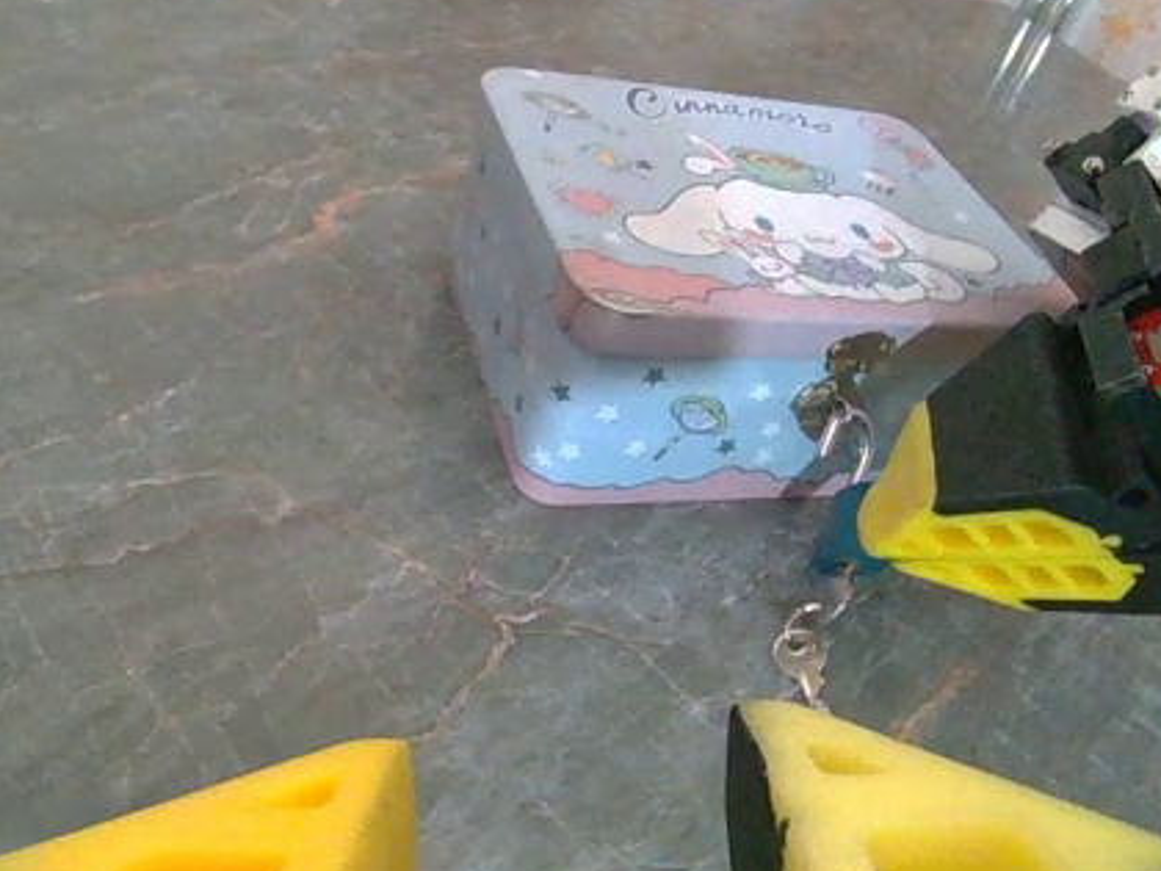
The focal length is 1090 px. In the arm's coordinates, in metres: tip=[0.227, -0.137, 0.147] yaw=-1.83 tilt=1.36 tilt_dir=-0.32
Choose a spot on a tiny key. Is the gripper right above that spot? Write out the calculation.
Tiny key: pixel (803, 648)
Going straight down, the gripper lands: below the picture
Gap right in the picture ≈ 0.105 m
Gap up in the picture ≈ 0.134 m
Picture right, in the arm's axes = (cos(yaw), sin(yaw)) = (cos(-1.83), sin(-1.83)) = (-0.256, -0.967)
Picture up, in the arm's axes = (-sin(yaw), cos(yaw)) = (0.967, -0.256)
Move = gap right * picture right + gap up * picture up = 0.105 * (-0.256, -0.967) + 0.134 * (0.967, -0.256) = (0.103, -0.136) m
New position = tip + move = (0.227, -0.137) + (0.103, -0.136) = (0.330, -0.273) m
Distance to move = sqrt(0.103^2 + (-0.136)^2) = 0.171 m
Lined up (within 0.02 m)? 0.171 >= 0.02, so no
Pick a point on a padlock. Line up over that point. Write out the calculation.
Padlock: pixel (847, 526)
Going straight down, the gripper lands: below the picture
Gap right in the picture ≈ 0.109 m
Gap up in the picture ≈ 0.154 m
Picture right, in the arm's axes = (cos(yaw), sin(yaw)) = (cos(-1.83), sin(-1.83)) = (-0.256, -0.967)
Picture up, in the arm's axes = (-sin(yaw), cos(yaw)) = (0.967, -0.256)
Move = gap right * picture right + gap up * picture up = 0.109 * (-0.256, -0.967) + 0.154 * (0.967, -0.256) = (0.121, -0.145) m
New position = tip + move = (0.227, -0.137) + (0.121, -0.145) = (0.348, -0.282) m
Distance to move = sqrt(0.121^2 + (-0.145)^2) = 0.189 m
Lined up before the move (within 0.02 m)? 0.189 >= 0.02, so no
